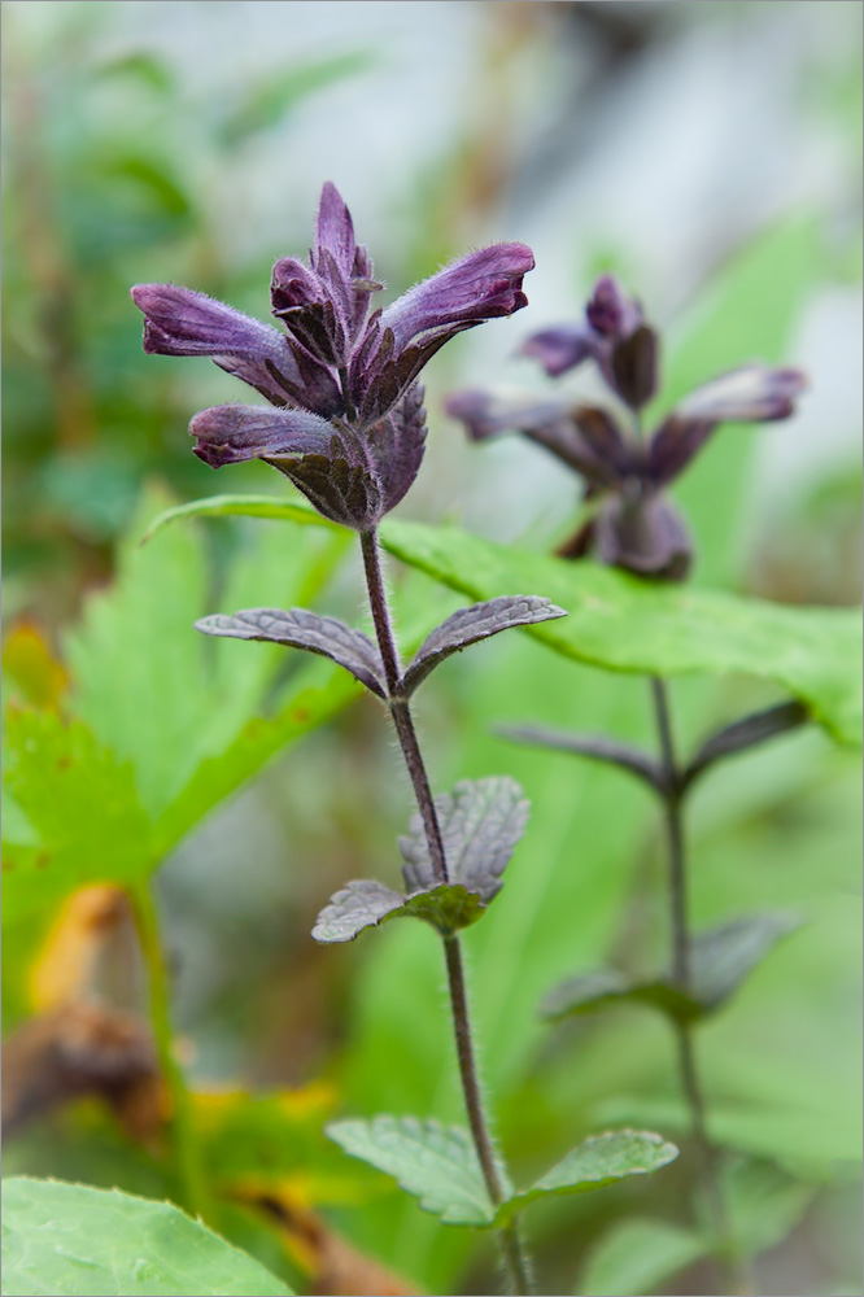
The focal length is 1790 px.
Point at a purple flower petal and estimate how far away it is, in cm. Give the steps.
Position in the image: (231, 346)
Edges: (132, 295), (340, 401)
Apparent size = √((340 − 132)² + (401 − 295)²) = 233 px
Physical size ≈ 2.2 cm
Depth = focal length × physical size / apparent size = 1790 × 2.2 / 233 = 16.9 cm
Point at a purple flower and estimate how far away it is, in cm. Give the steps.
Position in the image: (334, 362)
Edges: (190, 428), (524, 296)
Apparent size = √((524 − 190)² + (428 − 296)²) = 359 px
Physical size ≈ 3.3 cm
Depth = focal length × physical size / apparent size = 1790 × 3.3 / 359 = 16.5 cm
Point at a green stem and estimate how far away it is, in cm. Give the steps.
Position in the image: (169, 1059)
Edges: (140, 885), (197, 1214)
Apparent size = √((197 − 140)² + (1214 − 885)²) = 334 px
Physical size ≈ 4.4 cm
Depth = focal length × physical size / apparent size = 1790 × 4.4 / 334 = 23.6 cm
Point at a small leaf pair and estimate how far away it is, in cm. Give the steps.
Position in the image: (367, 651)
Edges: (196, 628), (564, 615)
Apparent size = √((564 − 196)² + (628 − 615)²) = 368 px
Physical size ≈ 3.4 cm
Depth = focal length × physical size / apparent size = 1790 × 3.4 / 368 = 16.5 cm
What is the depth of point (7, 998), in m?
0.291
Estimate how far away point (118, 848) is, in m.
0.219
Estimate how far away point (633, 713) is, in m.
0.307
